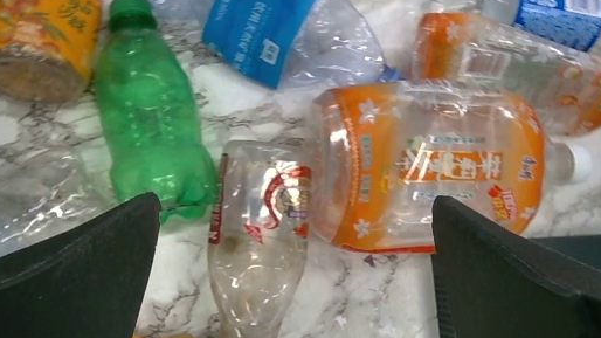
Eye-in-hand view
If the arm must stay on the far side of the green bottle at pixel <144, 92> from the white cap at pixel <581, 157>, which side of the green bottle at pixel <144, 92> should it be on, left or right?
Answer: left
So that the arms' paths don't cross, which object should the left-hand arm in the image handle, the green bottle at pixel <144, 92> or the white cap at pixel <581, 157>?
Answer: the green bottle
